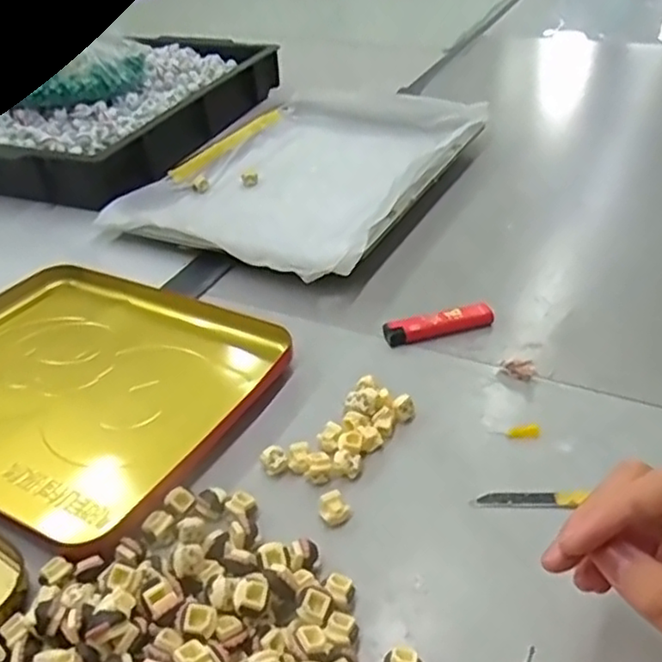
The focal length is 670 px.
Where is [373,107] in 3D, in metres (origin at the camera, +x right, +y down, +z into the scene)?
(0.051, -0.266, 0.801)

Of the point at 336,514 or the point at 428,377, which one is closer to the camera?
the point at 336,514

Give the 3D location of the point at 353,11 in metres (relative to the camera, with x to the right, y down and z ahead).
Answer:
(0.062, -0.865, 1.817)

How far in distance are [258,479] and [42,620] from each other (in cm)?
12.8

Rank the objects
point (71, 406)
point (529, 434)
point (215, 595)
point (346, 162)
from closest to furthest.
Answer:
1. point (215, 595)
2. point (529, 434)
3. point (71, 406)
4. point (346, 162)

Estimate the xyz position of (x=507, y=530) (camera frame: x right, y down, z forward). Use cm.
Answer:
(9.1, 10.3, 34.4)

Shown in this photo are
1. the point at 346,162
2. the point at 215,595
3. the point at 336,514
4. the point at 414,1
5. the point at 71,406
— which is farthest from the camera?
the point at 414,1

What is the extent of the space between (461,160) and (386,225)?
162 mm

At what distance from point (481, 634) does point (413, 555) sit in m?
0.049

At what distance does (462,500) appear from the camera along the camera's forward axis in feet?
1.188

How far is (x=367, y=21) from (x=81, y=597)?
5.977 feet

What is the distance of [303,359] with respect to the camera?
1.490ft

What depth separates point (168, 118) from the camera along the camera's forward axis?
703 mm

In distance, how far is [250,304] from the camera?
529 millimetres

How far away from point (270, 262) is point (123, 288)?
122 millimetres

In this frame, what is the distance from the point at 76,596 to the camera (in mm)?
312

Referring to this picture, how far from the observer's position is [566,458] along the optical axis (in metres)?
0.381

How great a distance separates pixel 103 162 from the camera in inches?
25.56

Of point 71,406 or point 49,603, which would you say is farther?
point 71,406

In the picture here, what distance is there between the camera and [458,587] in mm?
319

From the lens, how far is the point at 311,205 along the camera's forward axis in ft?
2.121

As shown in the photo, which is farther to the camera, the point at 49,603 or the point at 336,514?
the point at 336,514

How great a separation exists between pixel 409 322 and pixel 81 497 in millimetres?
239
